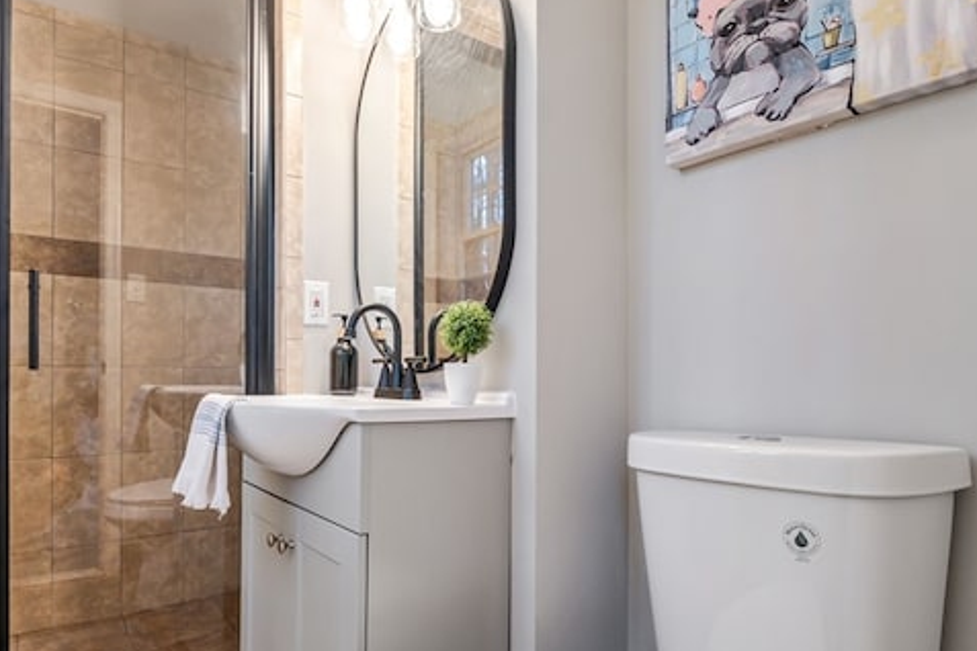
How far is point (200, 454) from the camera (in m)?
1.22
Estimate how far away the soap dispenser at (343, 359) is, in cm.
154.2
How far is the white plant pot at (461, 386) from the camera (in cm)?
117.2
